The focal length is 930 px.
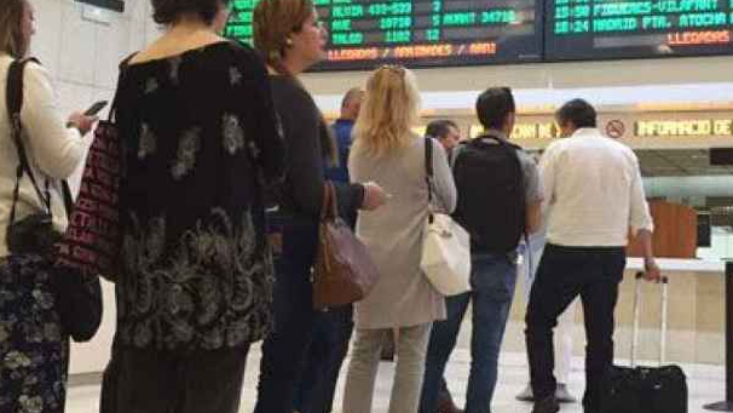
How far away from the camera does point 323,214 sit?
8.52 feet

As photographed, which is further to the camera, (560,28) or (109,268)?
(560,28)

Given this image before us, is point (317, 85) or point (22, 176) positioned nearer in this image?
point (22, 176)

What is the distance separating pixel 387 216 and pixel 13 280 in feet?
4.08

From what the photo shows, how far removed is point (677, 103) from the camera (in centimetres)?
641

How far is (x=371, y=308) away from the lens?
318cm

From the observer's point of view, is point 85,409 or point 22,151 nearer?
point 22,151

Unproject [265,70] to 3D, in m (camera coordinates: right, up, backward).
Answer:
(-0.21, 0.28, -1.97)

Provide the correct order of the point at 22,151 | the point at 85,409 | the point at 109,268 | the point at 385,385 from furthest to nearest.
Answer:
the point at 385,385, the point at 85,409, the point at 22,151, the point at 109,268

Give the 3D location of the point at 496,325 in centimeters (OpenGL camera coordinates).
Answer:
(53, -48, -379)

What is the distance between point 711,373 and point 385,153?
4225 mm

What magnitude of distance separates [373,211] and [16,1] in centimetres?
127

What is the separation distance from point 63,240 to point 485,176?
85.4 inches

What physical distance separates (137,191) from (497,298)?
2155mm

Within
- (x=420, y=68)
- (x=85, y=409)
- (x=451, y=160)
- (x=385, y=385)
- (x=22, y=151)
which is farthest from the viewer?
(x=420, y=68)

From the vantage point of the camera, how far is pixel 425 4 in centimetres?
683

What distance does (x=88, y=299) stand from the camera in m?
2.40

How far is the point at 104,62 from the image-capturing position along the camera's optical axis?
25.4 ft

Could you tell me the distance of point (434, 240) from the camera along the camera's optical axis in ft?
10.4

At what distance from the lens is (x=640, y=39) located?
616 cm

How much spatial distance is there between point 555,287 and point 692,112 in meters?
2.91

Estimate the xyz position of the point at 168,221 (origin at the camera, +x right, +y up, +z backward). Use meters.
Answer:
(-0.38, -0.03, -1.87)

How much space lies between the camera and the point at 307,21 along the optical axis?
273 cm
